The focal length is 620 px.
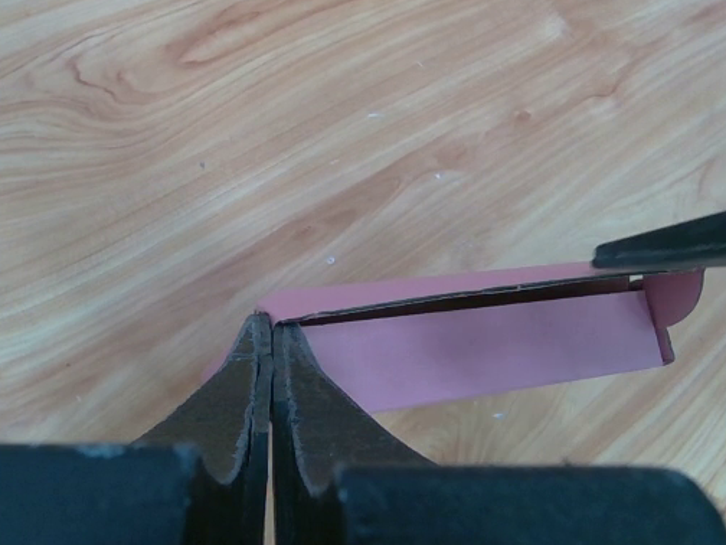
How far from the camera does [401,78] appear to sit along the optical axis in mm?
298

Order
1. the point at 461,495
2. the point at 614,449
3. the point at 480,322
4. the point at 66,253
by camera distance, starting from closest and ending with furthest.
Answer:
1. the point at 461,495
2. the point at 480,322
3. the point at 66,253
4. the point at 614,449

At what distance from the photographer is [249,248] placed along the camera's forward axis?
9.57 inches

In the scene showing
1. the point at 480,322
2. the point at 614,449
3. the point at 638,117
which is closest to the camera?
the point at 480,322

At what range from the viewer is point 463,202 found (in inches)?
11.39

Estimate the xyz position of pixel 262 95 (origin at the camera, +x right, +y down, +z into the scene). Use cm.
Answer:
(-4.4, -7.7, 26.6)

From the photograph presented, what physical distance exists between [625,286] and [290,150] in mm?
139

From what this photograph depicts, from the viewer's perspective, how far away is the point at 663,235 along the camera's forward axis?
14.7 centimetres

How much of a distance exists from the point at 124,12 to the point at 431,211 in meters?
0.158

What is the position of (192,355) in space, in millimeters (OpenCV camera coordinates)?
(-63, 30, 222)

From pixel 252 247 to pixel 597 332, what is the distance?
0.126 meters

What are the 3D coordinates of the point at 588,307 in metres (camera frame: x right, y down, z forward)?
(0.063, 0.010, 0.187)

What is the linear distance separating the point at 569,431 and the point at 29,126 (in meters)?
0.251

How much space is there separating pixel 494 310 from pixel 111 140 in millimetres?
159

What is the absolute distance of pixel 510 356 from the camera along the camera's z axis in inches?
6.84

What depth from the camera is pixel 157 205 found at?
23.3 centimetres

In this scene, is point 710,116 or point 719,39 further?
point 719,39

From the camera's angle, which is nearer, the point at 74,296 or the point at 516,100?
the point at 74,296

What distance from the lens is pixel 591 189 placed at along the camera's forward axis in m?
0.321

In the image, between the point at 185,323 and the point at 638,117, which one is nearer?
the point at 185,323

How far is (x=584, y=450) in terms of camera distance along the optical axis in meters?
0.275

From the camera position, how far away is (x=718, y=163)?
36.2 centimetres

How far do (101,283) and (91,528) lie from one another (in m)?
0.204
